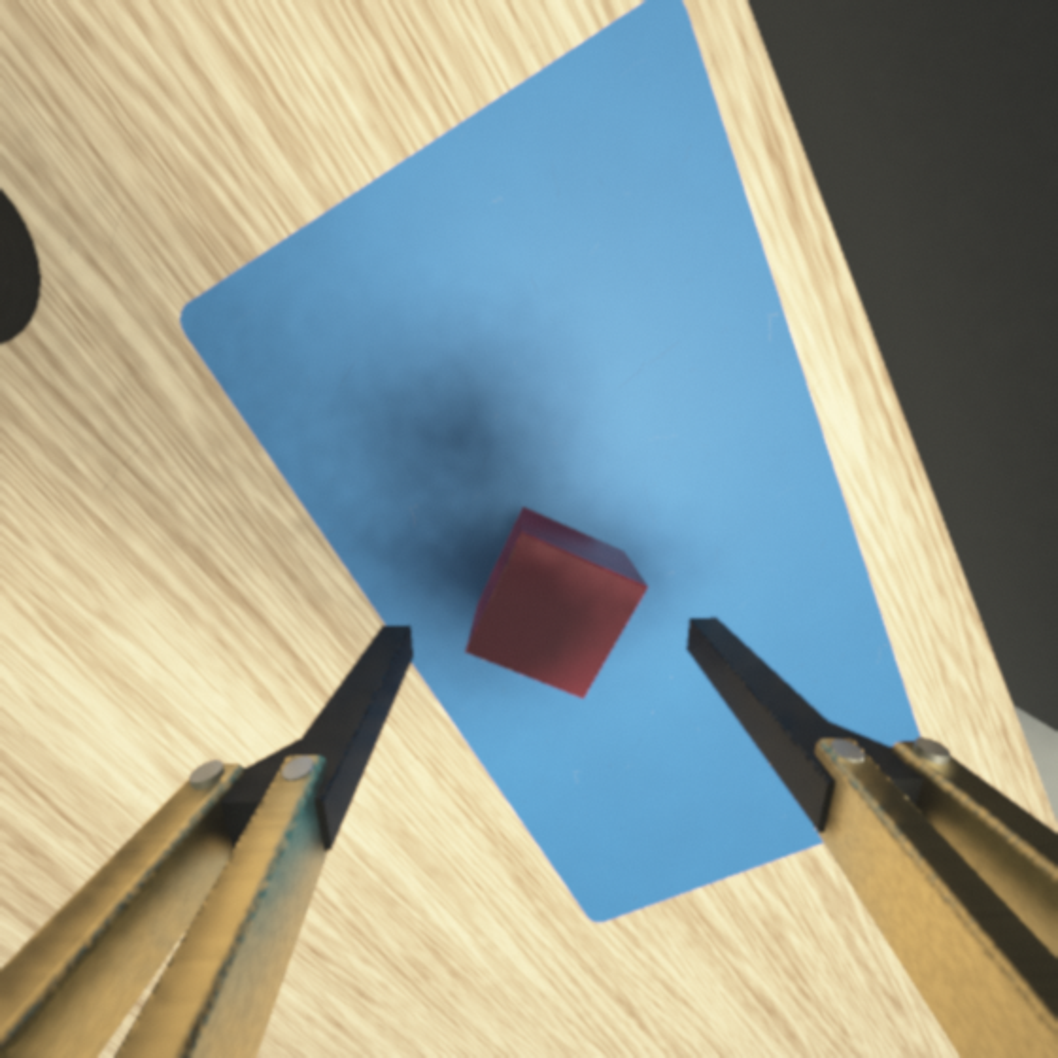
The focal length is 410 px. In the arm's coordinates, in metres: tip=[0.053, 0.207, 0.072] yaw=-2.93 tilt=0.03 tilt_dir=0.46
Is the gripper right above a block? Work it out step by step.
Block: at (554, 605)
Spot straight below the gripper: (547, 600)
Gap right in the image ≈ 0.003 m
Gap up in the image ≈ -0.002 m
Image right, in the arm's axes = (cos(yaw), sin(yaw)) = (cos(-2.93), sin(-2.93)) = (-0.978, -0.210)
Image up, in the arm's axes = (-sin(yaw), cos(yaw)) = (0.210, -0.978)
Move = gap right · image right + gap up · image up = 0.003 · (-0.978, -0.210) + (-0.002) · (0.210, -0.978) = (-0.003, 0.001) m
Target = tip + move = (0.053, 0.207) + (-0.003, 0.001) = (0.050, 0.208) m
Length of the move = √((-0.003)² + 0.001²) = 0.003 m
Lined up (within 0.02 m)? 0.003 < 0.02, so yes
